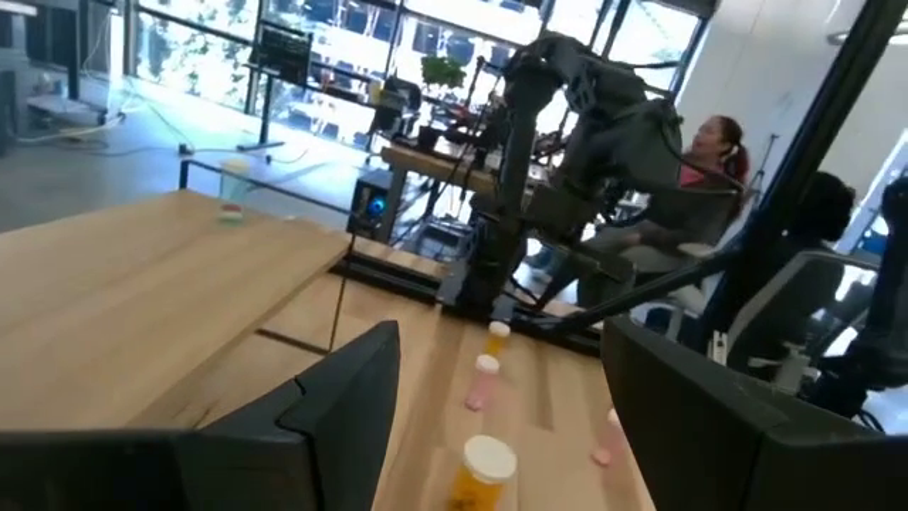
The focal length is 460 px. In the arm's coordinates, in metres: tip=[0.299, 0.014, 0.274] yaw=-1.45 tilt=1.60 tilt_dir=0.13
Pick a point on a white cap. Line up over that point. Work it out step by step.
White cap: at (490, 459)
Where the gripper would land: below the image
Offset right in the image ~ 0.080 m
Offset up in the image ~ 0.213 m
Image right, in the arm's axes = (cos(yaw), sin(yaw)) = (cos(-1.45), sin(-1.45)) = (0.121, -0.993)
Image up, in the arm's axes = (-sin(yaw), cos(yaw)) = (0.993, 0.121)
Move = offset right * image right + offset up * image up = 0.080 * (0.121, -0.993) + 0.213 * (0.993, 0.121) = (0.221, -0.054) m
Goal = tip + move = (0.299, 0.014) + (0.221, -0.054) = (0.520, -0.040) m
Length of the move = sqrt(0.221**2 + (-0.054)**2) = 0.228 m
Already lined up (within 0.02 m)? 0.228 >= 0.02, so no
